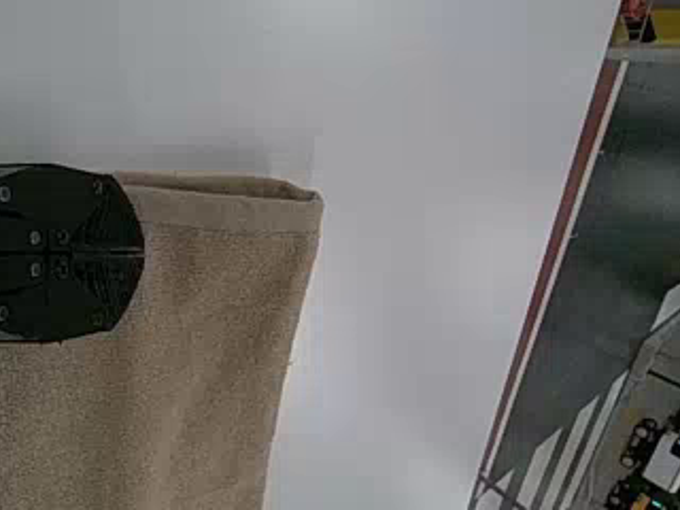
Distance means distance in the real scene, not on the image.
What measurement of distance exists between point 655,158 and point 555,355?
5.407 feet

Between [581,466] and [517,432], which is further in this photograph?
[581,466]

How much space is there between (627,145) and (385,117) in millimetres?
3353

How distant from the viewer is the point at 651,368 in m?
6.638

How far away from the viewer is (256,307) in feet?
0.901

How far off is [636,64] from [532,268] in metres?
2.810

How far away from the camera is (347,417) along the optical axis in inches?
16.05

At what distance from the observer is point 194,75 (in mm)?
225

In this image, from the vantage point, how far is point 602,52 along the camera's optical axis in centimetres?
47.0

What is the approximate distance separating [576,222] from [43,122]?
10.463ft

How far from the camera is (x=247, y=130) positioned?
0.255 m

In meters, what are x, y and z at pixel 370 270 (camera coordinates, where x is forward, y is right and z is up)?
(0.363, 0.023, -0.012)

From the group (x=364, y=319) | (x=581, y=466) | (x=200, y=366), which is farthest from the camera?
(x=581, y=466)

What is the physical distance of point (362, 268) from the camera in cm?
35.5

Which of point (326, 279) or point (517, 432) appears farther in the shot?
point (517, 432)

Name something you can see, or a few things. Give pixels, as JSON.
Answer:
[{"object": "towel", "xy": [134, 423]}]

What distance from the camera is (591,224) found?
10.370 feet

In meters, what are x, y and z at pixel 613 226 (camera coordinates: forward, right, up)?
(3.505, 1.966, 0.208)
